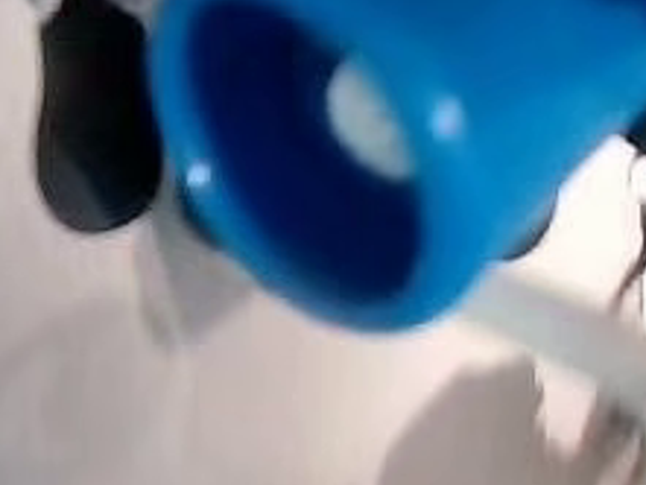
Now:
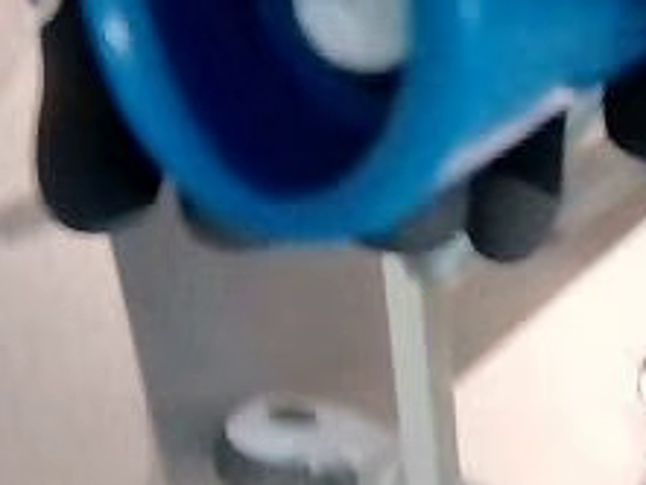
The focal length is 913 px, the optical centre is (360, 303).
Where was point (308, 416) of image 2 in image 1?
hidden
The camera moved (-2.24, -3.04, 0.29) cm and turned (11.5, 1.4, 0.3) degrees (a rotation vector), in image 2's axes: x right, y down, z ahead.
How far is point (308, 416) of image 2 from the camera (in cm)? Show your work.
Same point in image 1: hidden, so can't triangulate
Depth ≈ 69.7 cm
